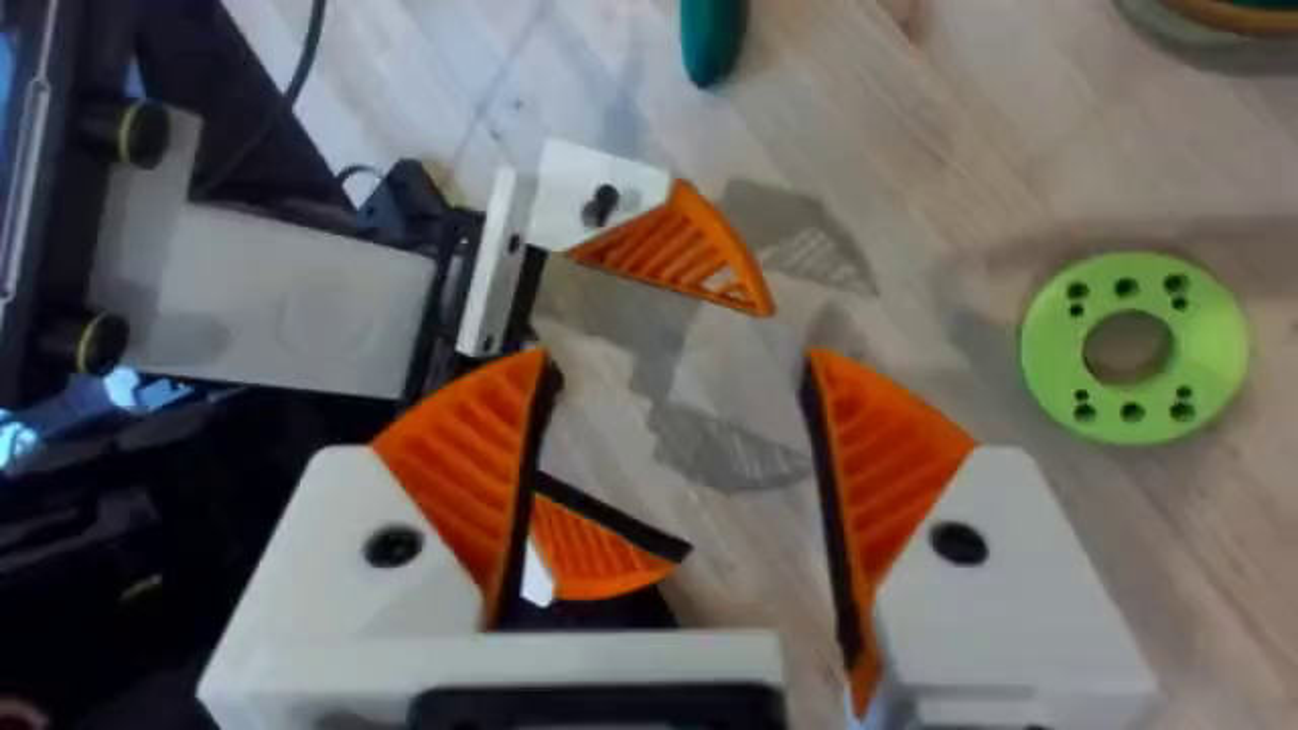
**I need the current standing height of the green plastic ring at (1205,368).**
0.020 m.

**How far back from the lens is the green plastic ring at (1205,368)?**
0.326 m.

